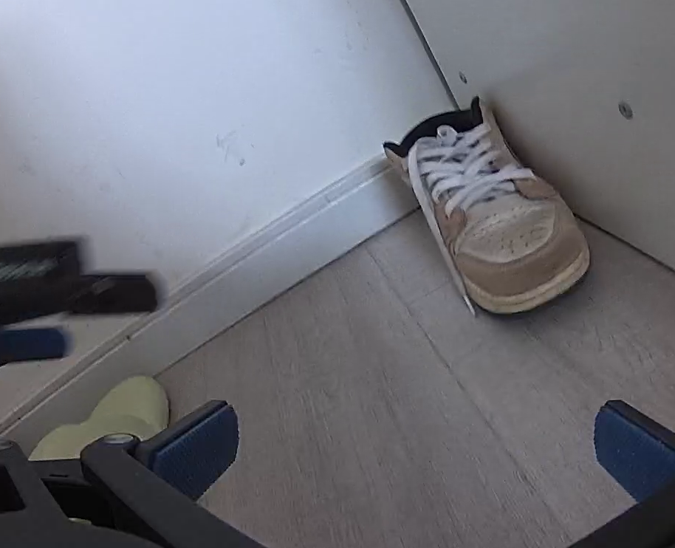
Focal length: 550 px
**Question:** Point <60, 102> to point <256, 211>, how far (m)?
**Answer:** The actual distance between point <60, 102> and point <256, 211> is close to 0.214 meters.

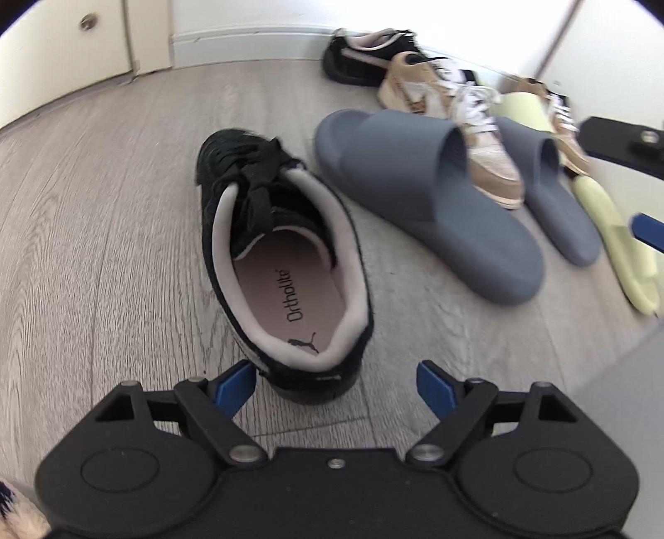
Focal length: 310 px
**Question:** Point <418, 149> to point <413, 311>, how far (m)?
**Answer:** The actual distance between point <418, 149> and point <413, 311> is close to 0.110 meters.

